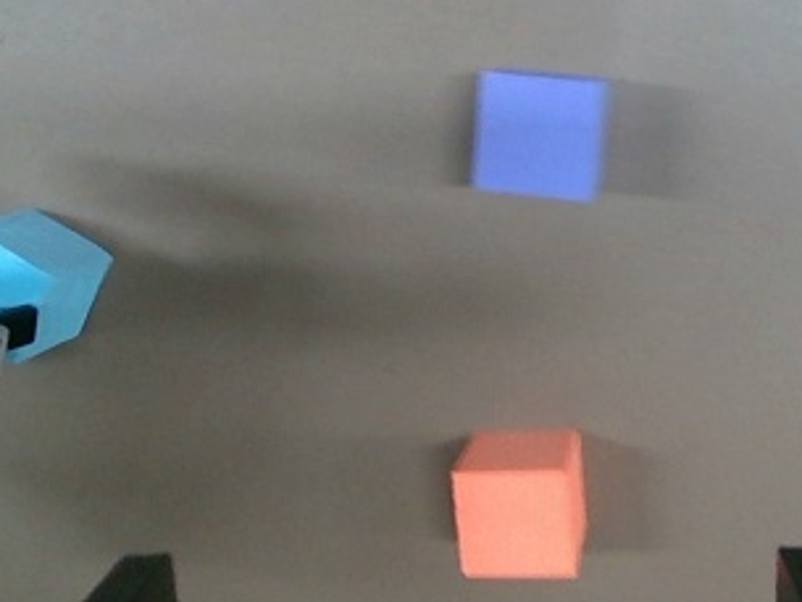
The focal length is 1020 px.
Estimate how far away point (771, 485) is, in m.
0.59
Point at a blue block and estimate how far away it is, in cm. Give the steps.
Location: (542, 122)
Opposite edges: (477, 129), (603, 141)
Size in pixels = sqrt((603 - 477)^2 + (141 - 129)^2) = 127 px
Physical size: about 6.3 cm
Distance from the camera = focal length * physical size / size in pixels = 1020 * 6.3 / 127 = 50.6 cm
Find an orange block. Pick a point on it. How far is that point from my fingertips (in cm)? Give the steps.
Where the fingertips would meet: at (478, 569), depth: about 16.4 cm
Orange block: at (519, 482), depth: about 54.1 cm
Ahead = object depth - fingertip depth = 54.1 - 16.4 = 37.7 cm
Right of the fingertips: about -0.3 cm
Down from the fingertips: about 9.1 cm
Total distance = sqrt(ahead^2 + right^2 + down^2) = sqrt(37.7^2 + (-0.3)^2 + 9.1^2) = 38.8 cm
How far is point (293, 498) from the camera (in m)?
0.63
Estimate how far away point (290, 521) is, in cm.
63.7
